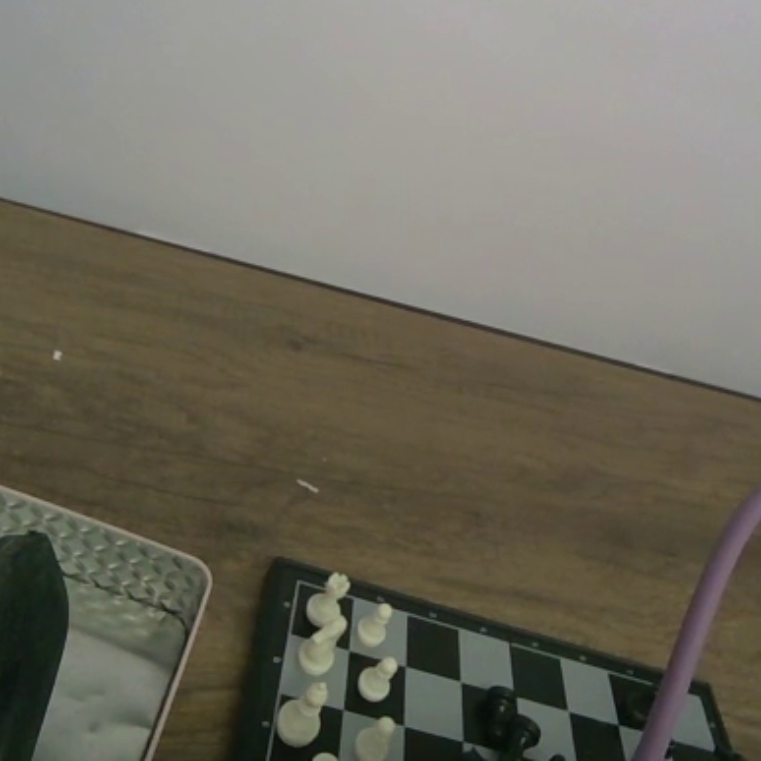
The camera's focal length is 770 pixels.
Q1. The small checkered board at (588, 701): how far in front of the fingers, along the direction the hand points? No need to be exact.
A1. Approx. 22 centimetres

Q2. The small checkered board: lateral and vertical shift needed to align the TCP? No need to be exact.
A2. Right 10 centimetres, down 31 centimetres

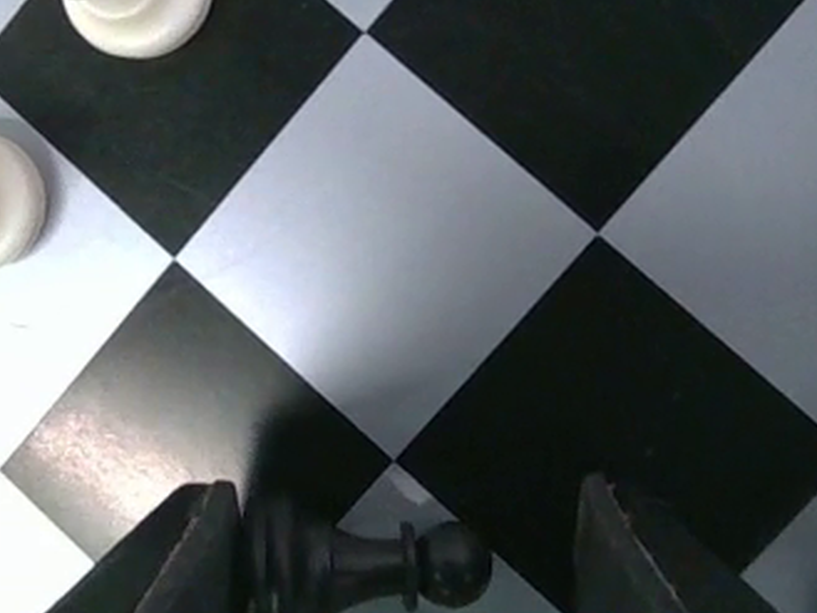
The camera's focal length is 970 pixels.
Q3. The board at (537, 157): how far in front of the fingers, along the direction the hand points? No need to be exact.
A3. Approx. 2 centimetres

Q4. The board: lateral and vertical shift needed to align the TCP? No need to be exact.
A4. Right 1 centimetre, up 3 centimetres

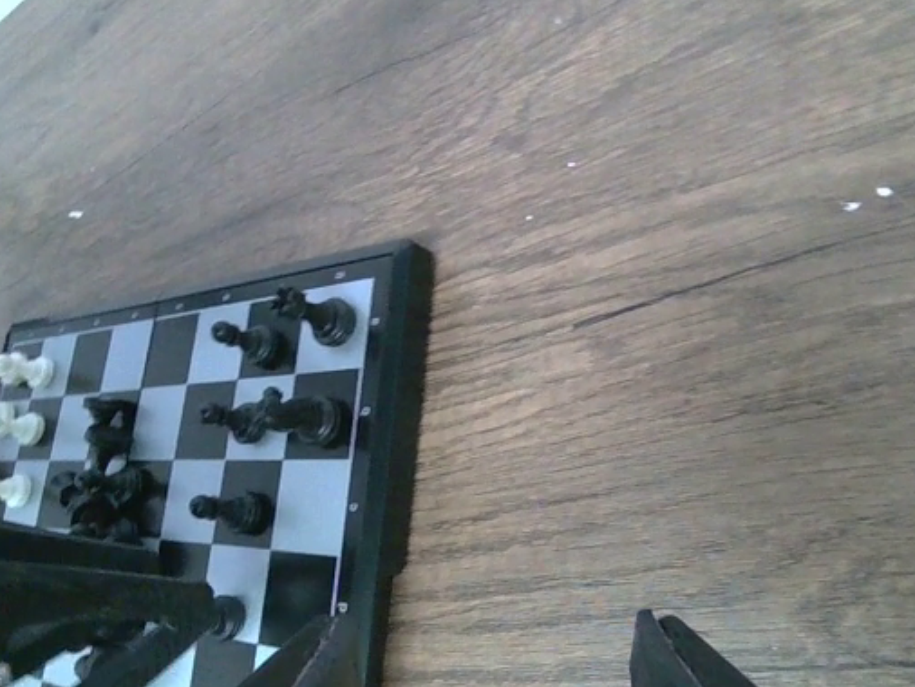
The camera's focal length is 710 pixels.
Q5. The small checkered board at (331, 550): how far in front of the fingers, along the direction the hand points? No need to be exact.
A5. Approx. 12 centimetres

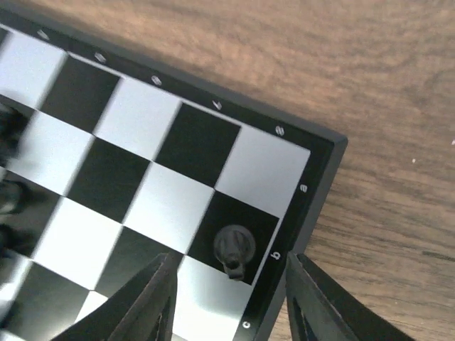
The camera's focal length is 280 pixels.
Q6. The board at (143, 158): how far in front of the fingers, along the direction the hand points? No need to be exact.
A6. Approx. 5 centimetres

